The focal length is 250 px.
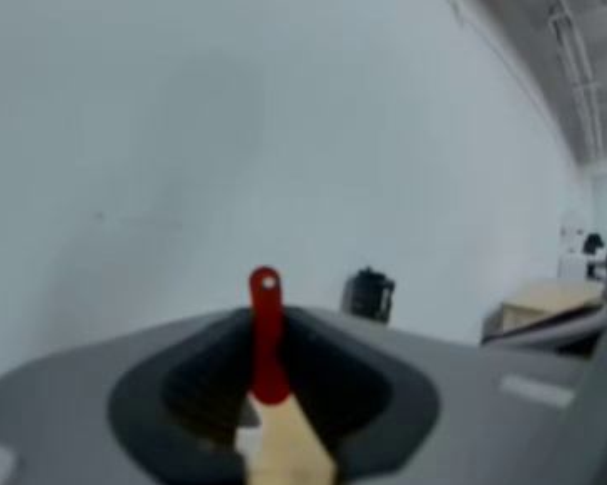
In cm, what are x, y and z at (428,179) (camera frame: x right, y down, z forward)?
(37.0, -16.9, 69.8)

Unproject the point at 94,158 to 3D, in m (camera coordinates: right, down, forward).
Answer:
(-0.318, -0.116, 0.290)

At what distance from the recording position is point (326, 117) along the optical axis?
49.6 centimetres

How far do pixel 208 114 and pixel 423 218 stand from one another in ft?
2.026

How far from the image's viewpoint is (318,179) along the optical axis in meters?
0.502

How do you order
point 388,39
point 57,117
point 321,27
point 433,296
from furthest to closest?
point 433,296 → point 388,39 → point 321,27 → point 57,117

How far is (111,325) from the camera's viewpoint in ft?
1.110

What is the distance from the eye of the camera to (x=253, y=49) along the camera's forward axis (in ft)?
1.288

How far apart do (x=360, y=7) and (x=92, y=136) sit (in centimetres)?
75.4

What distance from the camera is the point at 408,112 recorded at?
63.5cm

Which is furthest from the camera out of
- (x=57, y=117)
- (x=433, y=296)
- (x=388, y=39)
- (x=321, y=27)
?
(x=433, y=296)

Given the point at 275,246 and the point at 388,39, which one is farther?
the point at 388,39

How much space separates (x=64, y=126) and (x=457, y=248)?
41.70 inches

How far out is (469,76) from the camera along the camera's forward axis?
851 mm

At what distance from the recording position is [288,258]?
48.7cm

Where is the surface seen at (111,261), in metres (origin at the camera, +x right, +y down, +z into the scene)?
(-0.291, 0.043, 0.328)

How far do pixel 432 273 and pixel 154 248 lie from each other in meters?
0.727

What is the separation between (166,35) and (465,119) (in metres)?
1.014

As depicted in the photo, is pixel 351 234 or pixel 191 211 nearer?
pixel 191 211

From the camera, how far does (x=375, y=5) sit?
1.807 ft

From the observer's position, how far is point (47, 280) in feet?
0.910

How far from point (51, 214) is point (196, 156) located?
253mm
